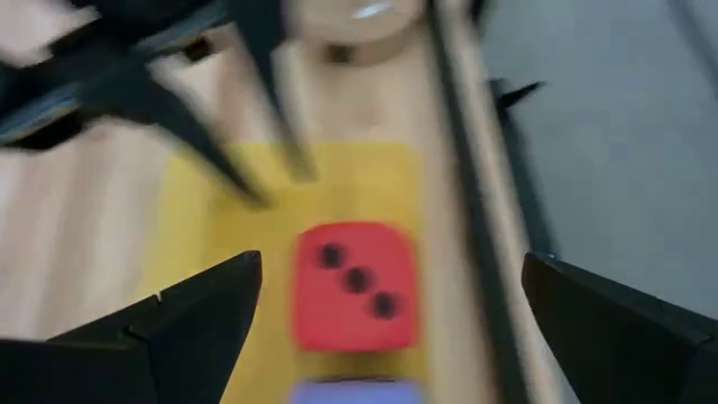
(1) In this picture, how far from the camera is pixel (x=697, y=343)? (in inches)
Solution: About 2.3 inches
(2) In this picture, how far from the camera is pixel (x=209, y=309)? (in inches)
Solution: About 3.0 inches
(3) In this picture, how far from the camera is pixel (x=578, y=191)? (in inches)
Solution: About 48.8 inches
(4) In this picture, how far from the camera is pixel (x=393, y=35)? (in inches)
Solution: About 14.5 inches
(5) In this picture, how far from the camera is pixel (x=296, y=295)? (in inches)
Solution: About 8.5 inches
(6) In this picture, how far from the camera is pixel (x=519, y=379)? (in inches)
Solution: About 10.2 inches
